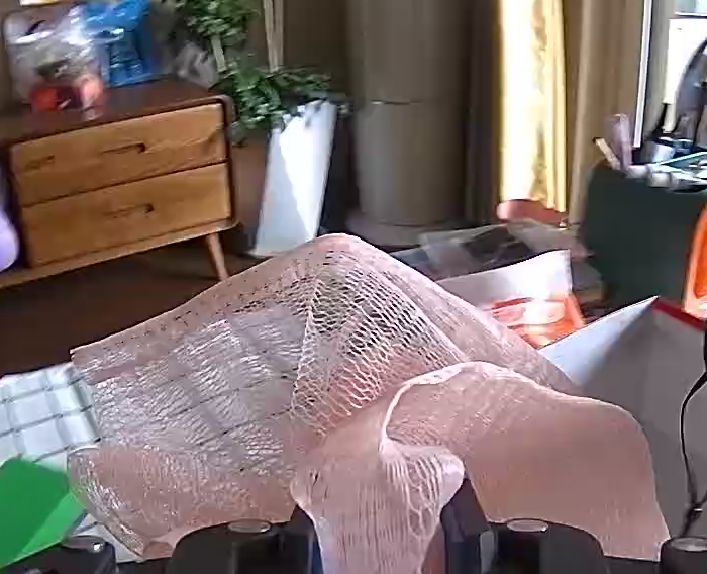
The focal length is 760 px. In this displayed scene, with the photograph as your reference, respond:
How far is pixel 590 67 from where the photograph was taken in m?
1.69

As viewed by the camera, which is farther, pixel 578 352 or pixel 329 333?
pixel 578 352

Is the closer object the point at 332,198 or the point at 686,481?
the point at 686,481

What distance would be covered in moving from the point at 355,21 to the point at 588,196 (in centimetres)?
128.0

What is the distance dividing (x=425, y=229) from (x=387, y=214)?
0.11 meters

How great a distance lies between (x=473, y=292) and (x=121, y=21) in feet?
4.84

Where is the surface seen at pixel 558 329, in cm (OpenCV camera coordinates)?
(15.2, 3.2, 54.9)

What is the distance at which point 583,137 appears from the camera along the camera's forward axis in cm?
175.5

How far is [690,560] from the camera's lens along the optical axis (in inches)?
3.22

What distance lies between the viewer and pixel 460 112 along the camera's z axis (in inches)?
71.55

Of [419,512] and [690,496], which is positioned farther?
[690,496]

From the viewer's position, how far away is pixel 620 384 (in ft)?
1.64

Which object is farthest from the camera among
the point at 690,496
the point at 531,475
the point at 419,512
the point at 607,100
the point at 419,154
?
the point at 419,154

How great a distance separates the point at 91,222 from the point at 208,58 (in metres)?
0.49

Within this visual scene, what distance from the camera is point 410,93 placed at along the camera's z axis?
1.79 metres

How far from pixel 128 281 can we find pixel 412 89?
0.83 m

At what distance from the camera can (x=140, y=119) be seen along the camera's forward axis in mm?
1563

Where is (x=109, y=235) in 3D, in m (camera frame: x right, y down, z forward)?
(-0.542, -0.114, 1.621)

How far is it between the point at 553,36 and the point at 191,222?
36.89 inches

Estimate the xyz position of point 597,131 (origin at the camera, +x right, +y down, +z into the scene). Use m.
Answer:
(0.592, -0.381, 1.756)

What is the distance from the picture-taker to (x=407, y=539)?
0.11 metres

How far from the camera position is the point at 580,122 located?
1.74 metres

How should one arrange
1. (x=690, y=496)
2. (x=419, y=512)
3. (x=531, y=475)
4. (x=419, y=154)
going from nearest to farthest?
(x=419, y=512) < (x=531, y=475) < (x=690, y=496) < (x=419, y=154)
